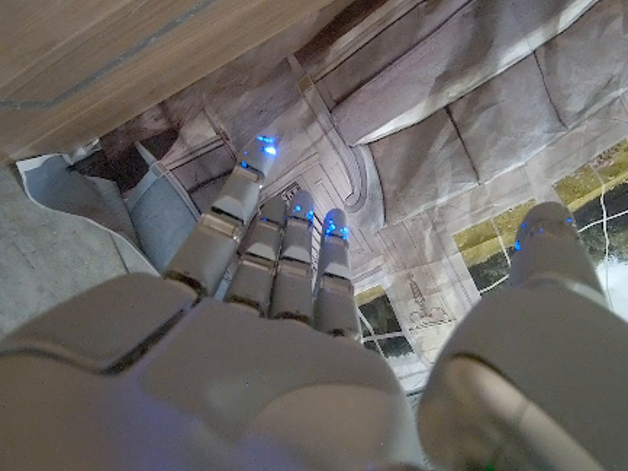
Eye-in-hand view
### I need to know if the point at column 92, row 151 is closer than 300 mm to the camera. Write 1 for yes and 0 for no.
0

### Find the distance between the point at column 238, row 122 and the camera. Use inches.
Maybe 24.1 in.

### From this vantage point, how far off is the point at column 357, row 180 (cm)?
The point at column 357, row 180 sits about 64.1 cm away.

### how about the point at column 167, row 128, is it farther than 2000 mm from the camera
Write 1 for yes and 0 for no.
0

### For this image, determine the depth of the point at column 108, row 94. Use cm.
Looks like 48.0 cm.

